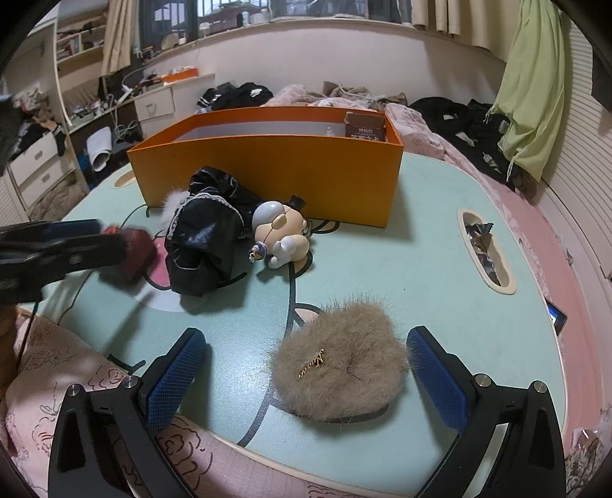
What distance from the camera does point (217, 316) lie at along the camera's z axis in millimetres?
131

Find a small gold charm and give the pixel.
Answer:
[318,360]

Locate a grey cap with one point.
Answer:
(344, 366)

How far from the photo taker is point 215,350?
115 millimetres

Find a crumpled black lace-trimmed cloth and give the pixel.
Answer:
[205, 245]

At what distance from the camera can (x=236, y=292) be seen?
144mm

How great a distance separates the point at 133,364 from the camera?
10.5 cm

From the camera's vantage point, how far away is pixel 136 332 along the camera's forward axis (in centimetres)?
12.1

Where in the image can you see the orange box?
(275, 168)

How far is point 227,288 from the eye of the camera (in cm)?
14.6

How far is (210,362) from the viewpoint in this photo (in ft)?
0.361

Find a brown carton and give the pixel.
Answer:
(364, 129)
